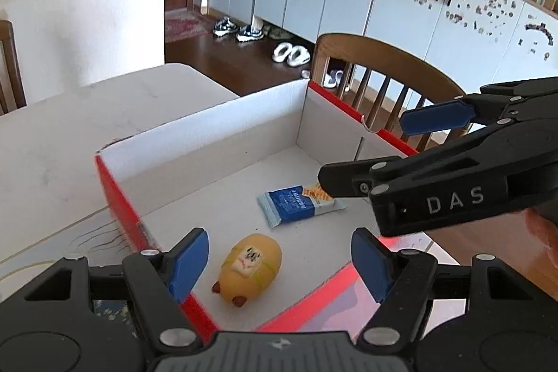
<question>What would you say the width of the yellow hamster toy is? Give it in mm. Just the number.</question>
<answer>46</answer>
<question>Checking: how far is the white cardboard box seen at column 210, row 140 from the yellow hamster toy seen at column 249, row 267? Give it in mm. Just the number.</question>
<answer>152</answer>
<question>From the camera, how far is the white cardboard box? Give it in mm. Just the number.</question>
<answer>378</answer>
<question>Which is closest to the camera between the blue snack packet and the yellow hamster toy?</question>
<answer>yellow hamster toy</answer>
